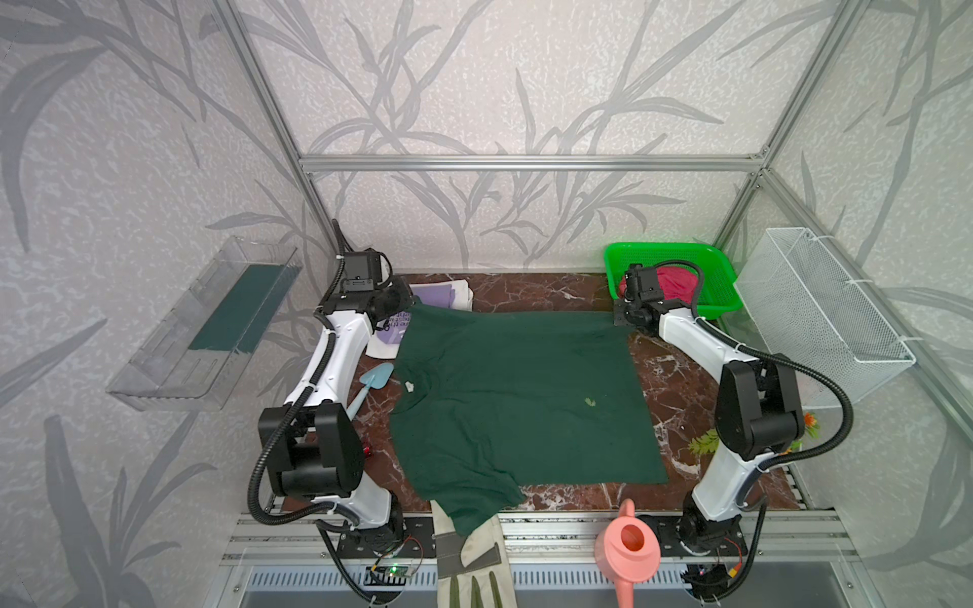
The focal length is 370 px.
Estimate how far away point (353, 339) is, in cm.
56.0
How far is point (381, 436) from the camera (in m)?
0.891
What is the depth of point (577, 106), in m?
0.890
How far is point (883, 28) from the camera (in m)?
0.692
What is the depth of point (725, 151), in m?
0.977
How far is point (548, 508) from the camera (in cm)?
78.9
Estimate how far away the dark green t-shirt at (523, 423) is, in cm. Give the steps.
Real size ≈ 63.0 cm
Edge pixels: (400, 456), (646, 390)
Apparent size = √((646 - 400)² + (456 - 390)²) = 255 px
Depth = focal length · real size / apparent size = 370 · 63.0 / 255 = 91.4 cm
